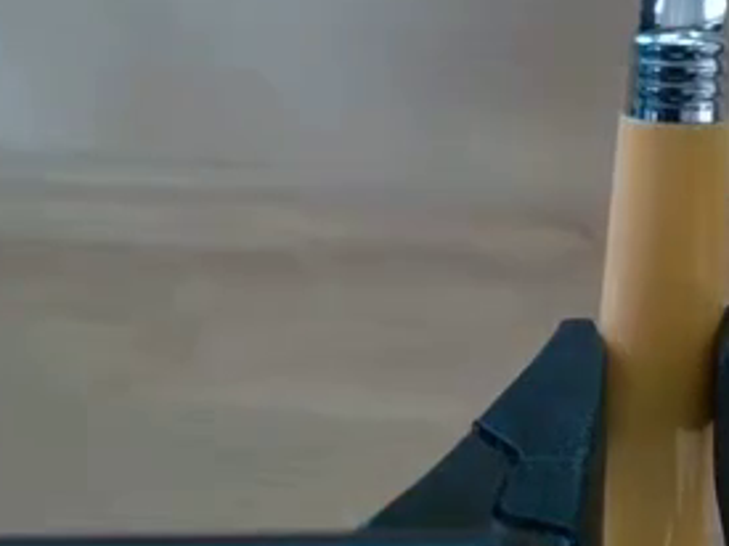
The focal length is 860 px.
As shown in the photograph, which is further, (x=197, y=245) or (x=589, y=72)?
(x=197, y=245)

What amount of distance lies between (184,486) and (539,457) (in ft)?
0.40

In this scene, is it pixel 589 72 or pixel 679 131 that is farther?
pixel 589 72

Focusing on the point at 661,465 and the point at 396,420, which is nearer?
the point at 661,465

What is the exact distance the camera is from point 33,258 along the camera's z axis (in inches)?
6.83

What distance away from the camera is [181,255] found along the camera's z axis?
163 mm

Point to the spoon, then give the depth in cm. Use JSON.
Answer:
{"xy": [666, 181], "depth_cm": 9.1}

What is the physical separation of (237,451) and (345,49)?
0.08 meters

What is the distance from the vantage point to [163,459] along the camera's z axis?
0.18m

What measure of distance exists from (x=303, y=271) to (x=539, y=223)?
1.67 inches

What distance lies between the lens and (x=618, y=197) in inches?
3.78

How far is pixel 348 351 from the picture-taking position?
0.516ft

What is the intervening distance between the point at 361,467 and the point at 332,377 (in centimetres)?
1.8

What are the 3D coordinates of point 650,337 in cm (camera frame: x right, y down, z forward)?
(3.2, 0.8, 9.4)

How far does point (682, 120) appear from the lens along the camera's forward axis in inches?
3.51

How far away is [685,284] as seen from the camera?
0.09 m

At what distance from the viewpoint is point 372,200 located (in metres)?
0.15

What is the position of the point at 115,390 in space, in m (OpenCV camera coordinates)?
(-0.044, 0.021, 0.177)
